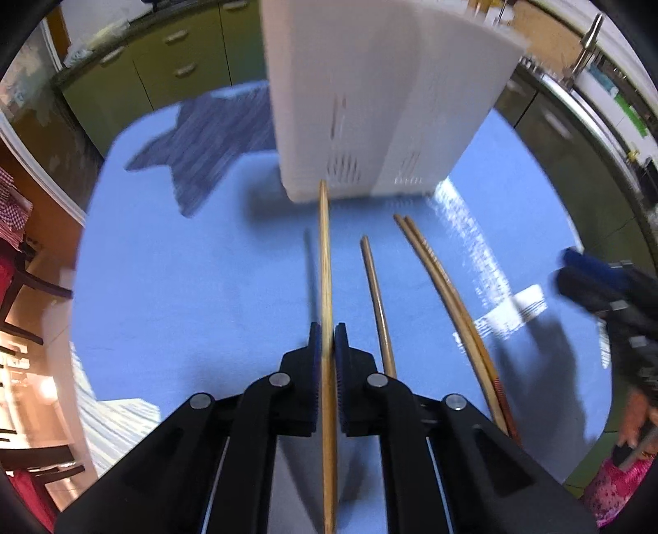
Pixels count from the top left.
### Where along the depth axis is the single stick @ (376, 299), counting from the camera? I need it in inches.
approximately 6.6 in

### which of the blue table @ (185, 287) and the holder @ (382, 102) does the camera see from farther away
the blue table

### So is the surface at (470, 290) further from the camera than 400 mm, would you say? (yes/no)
no

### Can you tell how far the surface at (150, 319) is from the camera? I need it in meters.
approximately 0.152 m

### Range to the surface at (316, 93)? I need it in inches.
approximately 3.9 in

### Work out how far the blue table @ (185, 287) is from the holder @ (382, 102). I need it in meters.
approximately 0.174 m

